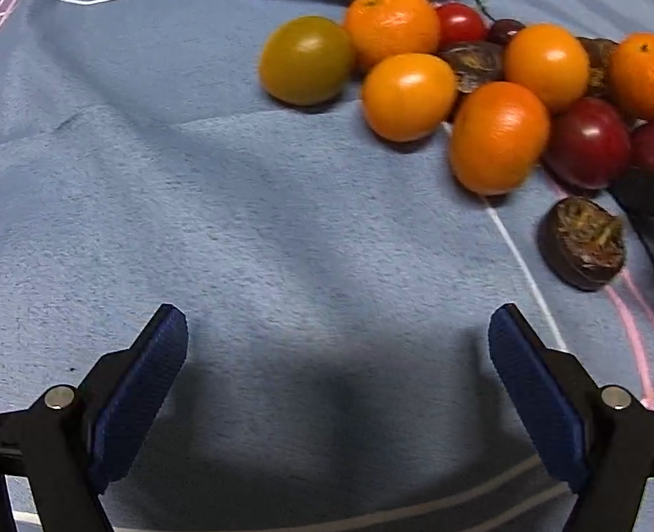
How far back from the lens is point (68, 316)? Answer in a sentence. Point (68, 316) has a depth from the camera of 5.1 in.
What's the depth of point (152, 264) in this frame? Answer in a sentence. Point (152, 264) lies at roughly 5.5 in from the camera.
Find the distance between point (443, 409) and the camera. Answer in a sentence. Point (443, 409) is at a depth of 4.8 in.
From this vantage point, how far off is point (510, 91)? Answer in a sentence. The z-distance from the camera to point (510, 91) is 5.2 in.
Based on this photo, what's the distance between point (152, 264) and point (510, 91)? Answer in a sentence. The distance separating point (152, 264) and point (510, 91) is roughly 5.5 in.
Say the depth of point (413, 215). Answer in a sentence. The depth of point (413, 215) is 5.9 in.
